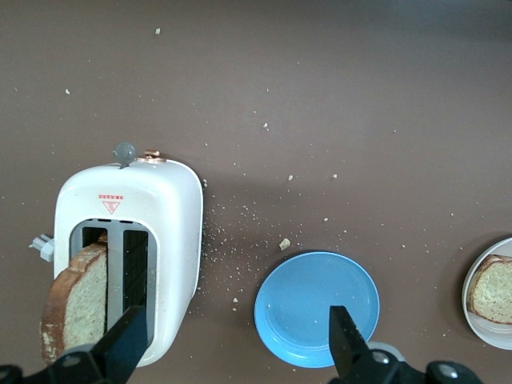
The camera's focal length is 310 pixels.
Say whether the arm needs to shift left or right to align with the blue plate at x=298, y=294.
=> Right.
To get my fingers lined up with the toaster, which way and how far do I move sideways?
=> 10.6 centimetres left.
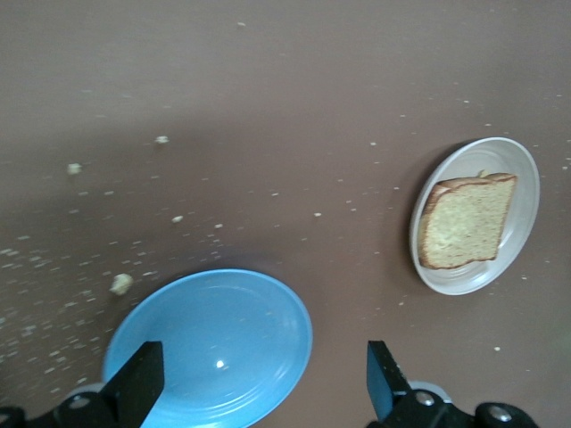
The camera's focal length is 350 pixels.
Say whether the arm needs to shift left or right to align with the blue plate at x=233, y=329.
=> Left.
